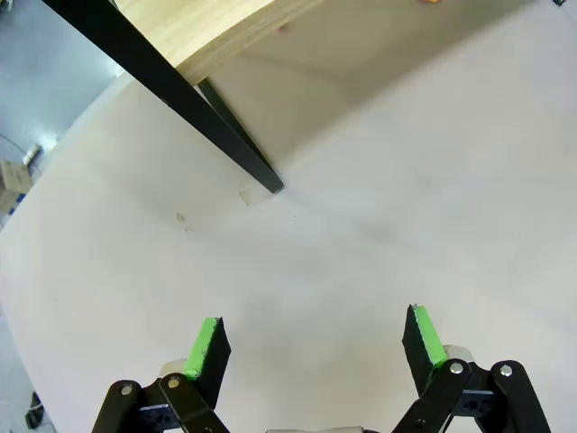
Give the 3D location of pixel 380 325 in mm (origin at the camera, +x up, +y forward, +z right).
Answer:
(-68, 227, 63)

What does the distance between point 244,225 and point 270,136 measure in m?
0.077

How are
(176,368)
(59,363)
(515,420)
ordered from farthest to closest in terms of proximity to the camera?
1. (59,363)
2. (176,368)
3. (515,420)

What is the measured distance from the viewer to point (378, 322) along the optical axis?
8.98 inches

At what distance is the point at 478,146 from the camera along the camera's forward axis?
22.9 cm

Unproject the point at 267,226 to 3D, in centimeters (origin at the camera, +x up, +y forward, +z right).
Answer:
(0.5, 25.2, -2.2)

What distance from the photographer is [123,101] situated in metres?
0.297

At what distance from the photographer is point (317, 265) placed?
241mm

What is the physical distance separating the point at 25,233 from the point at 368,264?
0.396 meters

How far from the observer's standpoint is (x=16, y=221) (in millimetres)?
313

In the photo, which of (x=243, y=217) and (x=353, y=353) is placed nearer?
(x=353, y=353)

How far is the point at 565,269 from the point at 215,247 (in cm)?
29.5

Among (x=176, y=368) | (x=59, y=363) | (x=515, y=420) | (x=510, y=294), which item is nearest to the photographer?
(x=515, y=420)

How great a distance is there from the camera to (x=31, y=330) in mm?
290

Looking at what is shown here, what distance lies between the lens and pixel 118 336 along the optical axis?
0.871 feet

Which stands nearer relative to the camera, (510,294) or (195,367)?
(195,367)

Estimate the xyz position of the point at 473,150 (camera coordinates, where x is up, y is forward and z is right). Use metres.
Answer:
(0.067, 0.229, 0.143)

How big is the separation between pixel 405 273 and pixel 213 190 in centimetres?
16.7

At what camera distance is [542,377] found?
0.195 metres

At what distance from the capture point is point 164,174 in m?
0.275

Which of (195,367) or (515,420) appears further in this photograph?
(195,367)

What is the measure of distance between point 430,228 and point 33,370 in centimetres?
46.4

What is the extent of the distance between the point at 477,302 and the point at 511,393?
16.0cm
